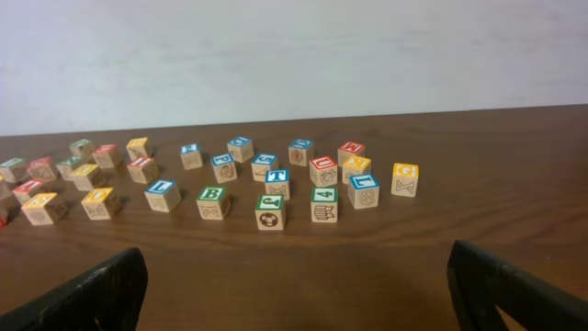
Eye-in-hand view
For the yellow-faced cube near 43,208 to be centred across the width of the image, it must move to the right.
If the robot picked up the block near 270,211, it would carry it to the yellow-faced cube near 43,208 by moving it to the left in the frame.
